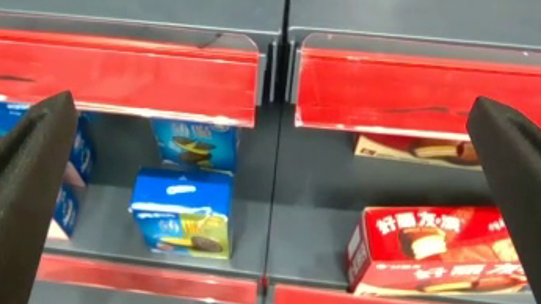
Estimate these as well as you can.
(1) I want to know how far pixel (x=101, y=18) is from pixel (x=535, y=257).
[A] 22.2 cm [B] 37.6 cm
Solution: [A] 22.2 cm
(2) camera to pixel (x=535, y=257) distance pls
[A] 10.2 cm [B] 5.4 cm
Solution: [A] 10.2 cm
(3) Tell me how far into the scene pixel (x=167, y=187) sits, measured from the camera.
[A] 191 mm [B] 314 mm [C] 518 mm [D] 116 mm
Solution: [C] 518 mm
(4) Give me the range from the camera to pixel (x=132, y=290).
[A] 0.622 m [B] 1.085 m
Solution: [A] 0.622 m
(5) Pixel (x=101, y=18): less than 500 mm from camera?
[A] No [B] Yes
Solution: [B] Yes
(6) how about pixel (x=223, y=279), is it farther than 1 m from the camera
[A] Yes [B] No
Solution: [B] No
